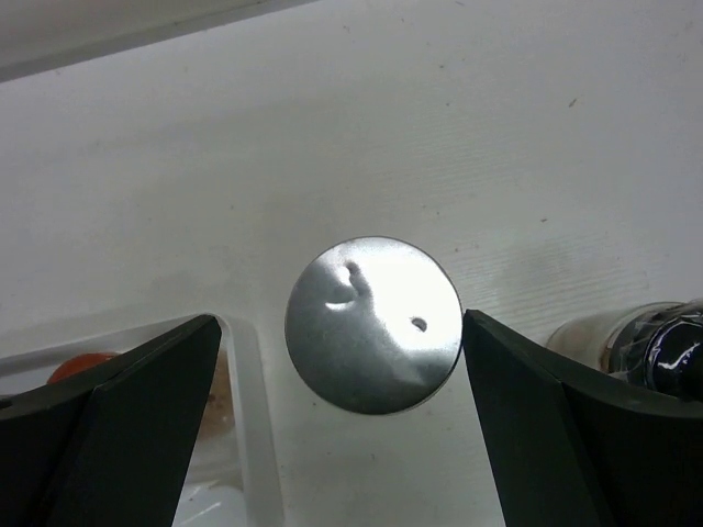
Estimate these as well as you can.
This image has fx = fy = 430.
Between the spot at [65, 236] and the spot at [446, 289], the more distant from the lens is the spot at [65, 236].
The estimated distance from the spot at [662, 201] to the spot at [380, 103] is 203 mm.
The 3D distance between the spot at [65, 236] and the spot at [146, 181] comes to 76 mm.
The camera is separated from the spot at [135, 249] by 319 mm.
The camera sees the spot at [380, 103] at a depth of 321 mm.
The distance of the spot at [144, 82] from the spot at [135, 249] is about 143 mm.
